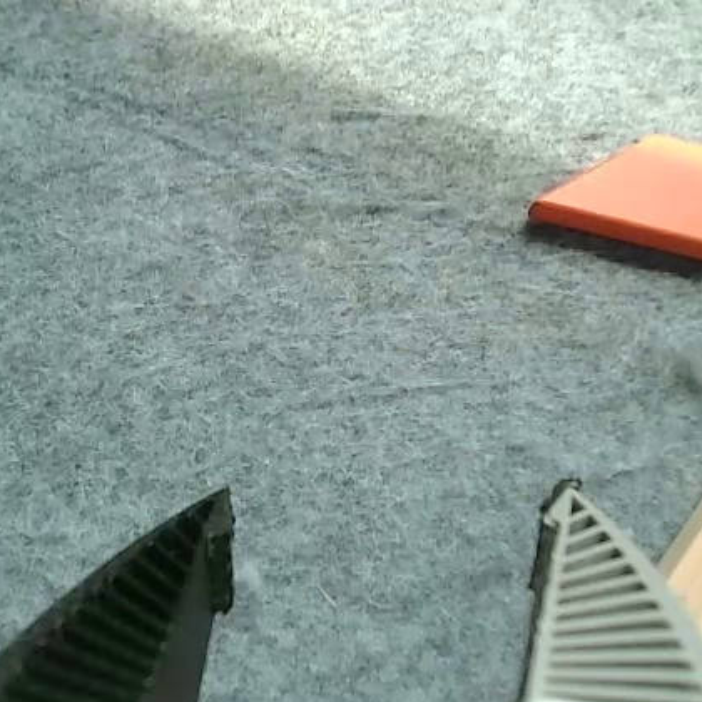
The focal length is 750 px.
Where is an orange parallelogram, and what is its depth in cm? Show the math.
Location: (701, 201)
Edge pixels: (661, 248), (685, 142)
Size in pixels = √((685 − 661)² + (248 − 142)²) = 109 px
Real size ≈ 2.6 cm
Depth = focal length × real size ÷ size in pixels = 750 × 2.6 ÷ 109 = 17.9 cm
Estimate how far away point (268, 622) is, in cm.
16.9
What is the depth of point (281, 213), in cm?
18.9
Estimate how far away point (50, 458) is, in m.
0.178
